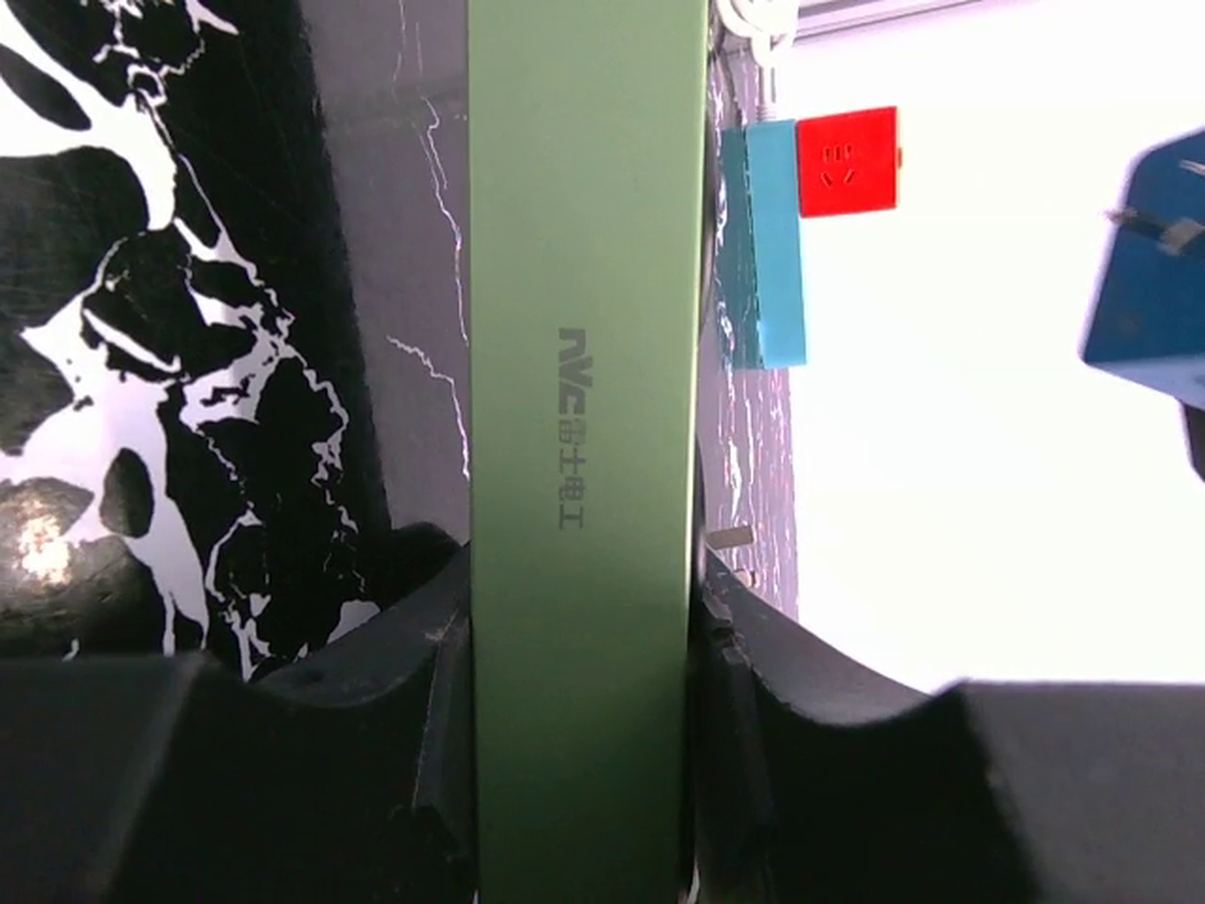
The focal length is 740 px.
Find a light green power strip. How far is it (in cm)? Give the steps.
Pixel: (588, 93)
Opposite edges: (473, 451), (691, 451)
Size in pixels = 691 - 473 = 218 px
Actual size ≈ 2.7 cm
Distance = focal length * actual size / size in pixels = 740 * 2.7 / 218 = 9.2 cm
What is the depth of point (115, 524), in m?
0.081
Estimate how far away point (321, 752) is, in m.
0.048
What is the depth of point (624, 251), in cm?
8.7
